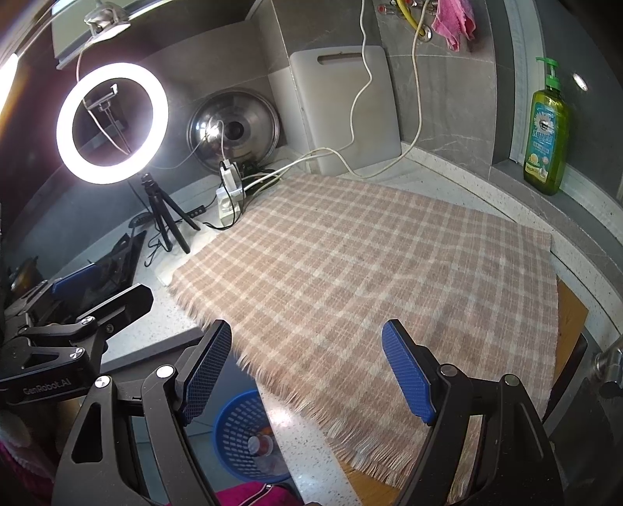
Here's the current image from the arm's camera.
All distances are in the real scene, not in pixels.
The straight-line distance between the spot at pixel (252, 320) and the spot at pixel (505, 196) is 54.8 cm.
The distance from the camera to the spot at pixel (236, 312) comes out to 34.9 cm.
In terms of distance to the camera, between the spot at pixel (109, 244) and the spot at pixel (298, 85) the larger belongs to the spot at pixel (109, 244).
The distance of the spot at pixel (505, 222) from the spot at pixel (288, 448) is about 51.3 cm.
